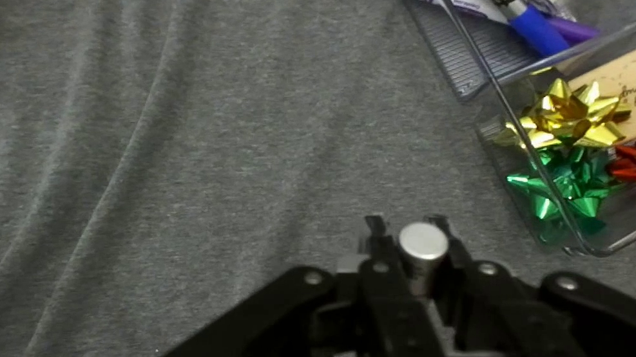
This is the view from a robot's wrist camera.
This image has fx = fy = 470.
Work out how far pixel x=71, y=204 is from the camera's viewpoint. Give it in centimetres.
Approximately 28.3 cm.
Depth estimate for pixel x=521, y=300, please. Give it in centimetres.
Approximately 10.5 cm.
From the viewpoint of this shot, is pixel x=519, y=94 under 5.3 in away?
No.
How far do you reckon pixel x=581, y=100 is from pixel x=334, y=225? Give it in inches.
Approximately 6.4 in.
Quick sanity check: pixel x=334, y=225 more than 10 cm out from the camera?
Yes.
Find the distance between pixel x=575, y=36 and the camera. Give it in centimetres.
Approximately 31.7 cm.
